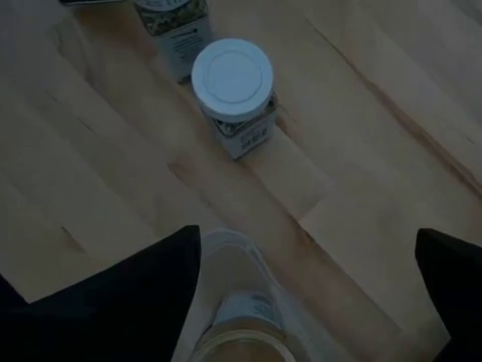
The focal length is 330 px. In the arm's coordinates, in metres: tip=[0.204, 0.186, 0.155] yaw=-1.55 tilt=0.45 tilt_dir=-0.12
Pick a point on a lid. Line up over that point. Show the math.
Lid: at (233, 76)
Going straight down, the gripper lands at: (283, 220)
Error right in the image ≈ -0.034 m
Error up in the image ≈ 0.082 m
Image right, in the arm's axes = (cos(yaw), sin(yaw)) = (cos(-1.55), sin(-1.55)) = (0.021, -1.000)
Image up, in the arm's axes = (-sin(yaw), cos(yaw)) = (1.000, 0.021)
Move = error right * image right + error up * image up = -0.034 * (0.021, -1.000) + 0.082 * (1.000, 0.021) = (0.081, 0.036) m
Target = tip + move = (0.204, 0.186) + (0.081, 0.036) = (0.285, 0.222) m
Distance to move = sqrt(0.081^2 + 0.036^2) = 0.089 m
Lined up already (within 0.02 m)? 0.089 >= 0.02, so no
